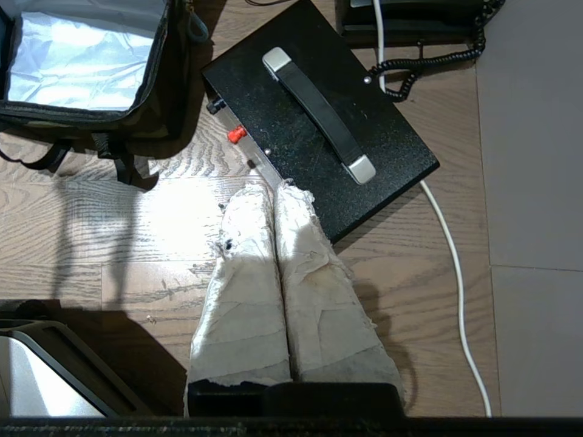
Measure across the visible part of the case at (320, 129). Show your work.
Real size: about 26.5 cm
Edge pixels: (246, 37), (382, 207)
Size in pixels = sqrt((382 - 246)^2 + (207 - 37)^2) = 218 px
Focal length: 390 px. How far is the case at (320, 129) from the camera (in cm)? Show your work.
Distance = focal length * real size / size in pixels = 390 * 26.5 / 218 = 47.4 cm
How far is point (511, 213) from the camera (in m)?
0.532
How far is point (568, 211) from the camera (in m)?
0.435
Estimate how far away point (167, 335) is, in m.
0.605
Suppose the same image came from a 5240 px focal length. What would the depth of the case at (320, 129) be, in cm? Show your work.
Distance = focal length * real size / size in pixels = 5240 * 26.5 / 218 = 637.0 cm
